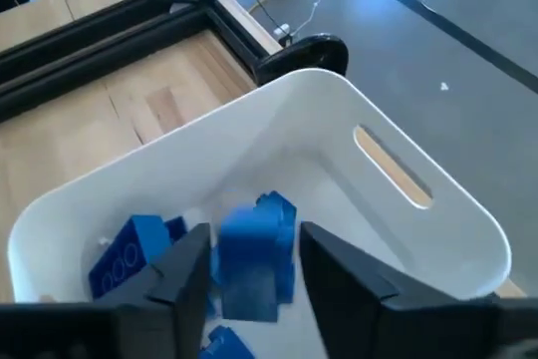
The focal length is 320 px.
Operator: How much further along its pointing direction must the tool tip go to reach the level of the blue block at (142, 238)? I need it in centimetres. Format: JSON
Robot: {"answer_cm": 5.5}
Operator: Are you pointing at the blue block at (142, 238) closely enough that the miss is under 4cm? Format: JSON
Robot: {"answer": false}
